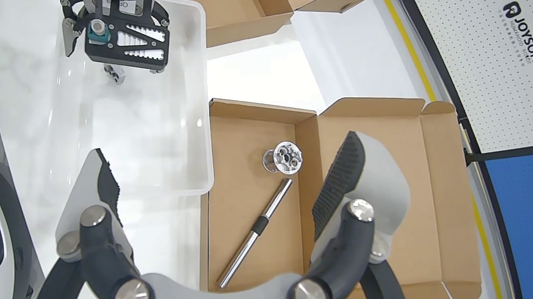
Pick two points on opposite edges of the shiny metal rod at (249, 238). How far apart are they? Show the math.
Physical size ≈ 21.4 cm
Edge pixels: (219, 285), (290, 178)
Apparent size = sqrt((290 - 219)^2 + (285 - 178)^2) = 128 px
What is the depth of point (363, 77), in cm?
148.0
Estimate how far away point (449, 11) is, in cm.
153.8
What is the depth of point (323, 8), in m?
0.549
